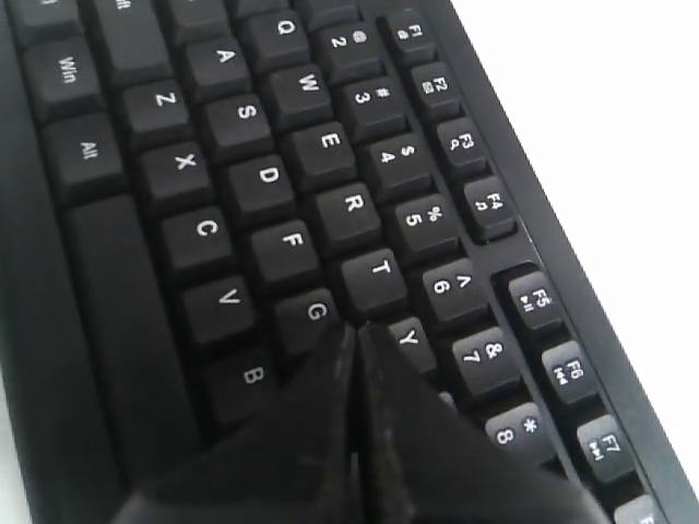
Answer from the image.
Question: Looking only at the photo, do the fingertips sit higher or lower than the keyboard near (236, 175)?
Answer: lower

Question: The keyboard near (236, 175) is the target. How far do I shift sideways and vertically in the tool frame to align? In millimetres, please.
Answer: 30 millimetres to the left, 41 millimetres up

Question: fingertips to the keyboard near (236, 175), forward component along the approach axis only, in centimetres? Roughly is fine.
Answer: 4 centimetres

